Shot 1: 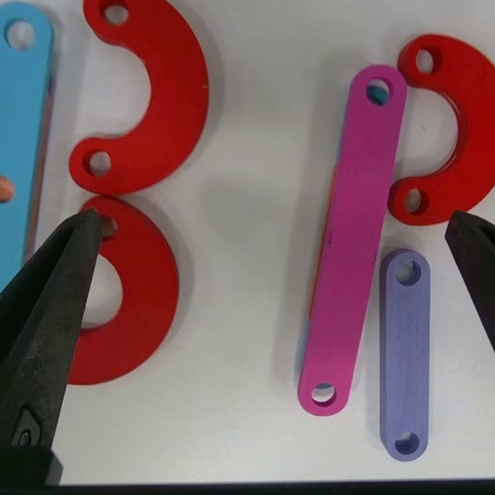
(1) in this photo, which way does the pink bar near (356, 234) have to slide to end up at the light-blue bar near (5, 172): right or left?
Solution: left
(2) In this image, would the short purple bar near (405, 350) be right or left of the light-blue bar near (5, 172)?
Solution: right
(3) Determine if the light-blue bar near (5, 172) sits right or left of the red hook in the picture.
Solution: left
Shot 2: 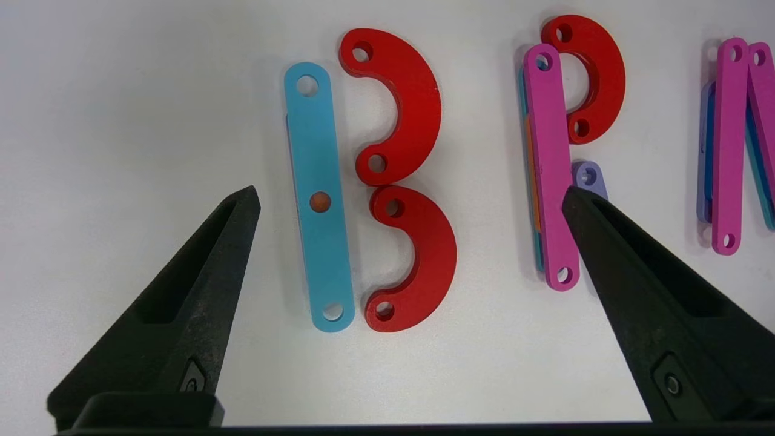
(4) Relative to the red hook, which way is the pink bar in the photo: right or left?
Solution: right
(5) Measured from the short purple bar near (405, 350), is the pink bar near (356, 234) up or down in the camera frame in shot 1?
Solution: up
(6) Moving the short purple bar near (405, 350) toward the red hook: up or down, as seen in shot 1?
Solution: up
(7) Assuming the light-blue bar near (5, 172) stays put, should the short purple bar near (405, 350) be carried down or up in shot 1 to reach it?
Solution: up
